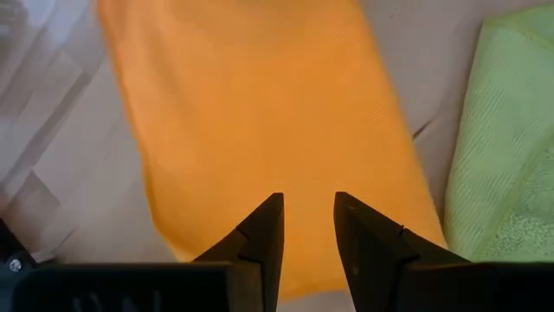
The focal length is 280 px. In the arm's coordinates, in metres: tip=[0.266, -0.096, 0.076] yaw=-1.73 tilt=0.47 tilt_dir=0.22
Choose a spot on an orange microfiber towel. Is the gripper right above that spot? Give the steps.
Orange microfiber towel: pixel (264, 112)
Spot straight below the gripper: (317, 197)
Error right in the image ≈ -0.036 m
Error up in the image ≈ 0.061 m
Image right, in the arm's axes = (cos(yaw), sin(yaw)) = (cos(-1.73), sin(-1.73)) = (-0.159, -0.987)
Image up, in the arm's axes = (-sin(yaw), cos(yaw)) = (0.987, -0.159)
Move = error right · image right + error up · image up = -0.036 · (-0.159, -0.987) + 0.061 · (0.987, -0.159) = (0.066, 0.026) m
New position = tip + move = (0.266, -0.096) + (0.066, 0.026) = (0.332, -0.070) m
Distance to move = √(0.066² + 0.026²) = 0.071 m
Lined up (within 0.02 m)? 0.071 ≥ 0.02, so no
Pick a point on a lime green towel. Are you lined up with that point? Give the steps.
Lime green towel: pixel (499, 217)
Spot straight below the gripper: (317, 197)
Error right in the image ≈ 0.106 m
Error up in the image ≈ -0.011 m
Image right, in the arm's axes = (cos(yaw), sin(yaw)) = (cos(-1.73), sin(-1.73)) = (-0.159, -0.987)
Image up, in the arm's axes = (-sin(yaw), cos(yaw)) = (0.987, -0.159)
Move = error right · image right + error up · image up = 0.106 · (-0.159, -0.987) + (-0.011) · (0.987, -0.159) = (-0.028, -0.103) m
New position = tip + move = (0.266, -0.096) + (-0.028, -0.103) = (0.238, -0.199) m
Distance to move = √((-0.028)² + (-0.103)²) = 0.107 m
Lined up (within 0.02 m)? 0.107 ≥ 0.02, so no
